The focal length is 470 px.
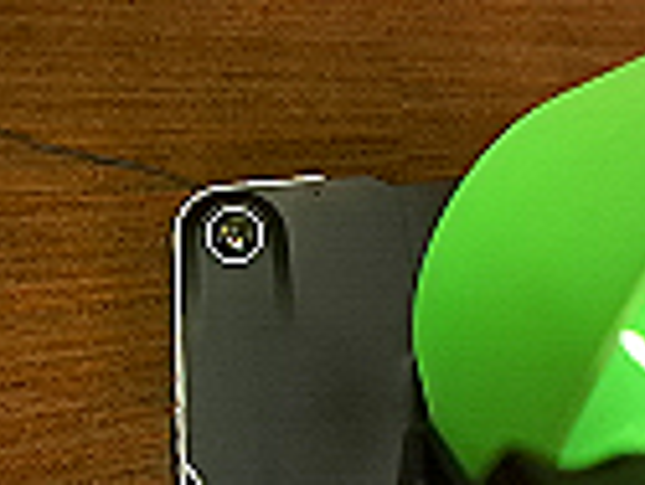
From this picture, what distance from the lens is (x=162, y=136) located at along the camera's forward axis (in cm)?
59.9

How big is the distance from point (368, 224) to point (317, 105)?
0.865 feet

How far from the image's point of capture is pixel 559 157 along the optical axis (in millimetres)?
98

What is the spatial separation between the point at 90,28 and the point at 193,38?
0.150 m

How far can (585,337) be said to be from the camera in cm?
7.9

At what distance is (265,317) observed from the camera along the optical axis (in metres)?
0.440

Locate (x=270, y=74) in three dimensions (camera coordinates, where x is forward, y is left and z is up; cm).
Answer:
(68.6, 7.3, 24.3)

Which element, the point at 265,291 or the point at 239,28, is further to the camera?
the point at 239,28

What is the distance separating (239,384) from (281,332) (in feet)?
0.187

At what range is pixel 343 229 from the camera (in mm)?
478

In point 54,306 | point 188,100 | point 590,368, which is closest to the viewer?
point 590,368

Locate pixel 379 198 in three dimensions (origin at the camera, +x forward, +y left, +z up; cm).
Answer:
(50.0, -6.1, 4.7)

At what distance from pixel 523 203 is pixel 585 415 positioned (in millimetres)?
96

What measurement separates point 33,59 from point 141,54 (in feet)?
0.524

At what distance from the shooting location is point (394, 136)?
2.289 ft

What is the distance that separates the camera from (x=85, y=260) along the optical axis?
1.708ft

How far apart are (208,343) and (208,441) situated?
0.082 meters

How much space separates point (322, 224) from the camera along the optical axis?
477 mm

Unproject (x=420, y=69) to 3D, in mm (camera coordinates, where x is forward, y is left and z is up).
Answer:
(787, -168, 295)

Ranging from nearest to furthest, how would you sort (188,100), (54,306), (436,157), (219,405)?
1. (219,405)
2. (54,306)
3. (188,100)
4. (436,157)

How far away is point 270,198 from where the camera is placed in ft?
1.570

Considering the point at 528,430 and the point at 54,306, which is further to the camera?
the point at 54,306

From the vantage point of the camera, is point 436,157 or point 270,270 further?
point 436,157
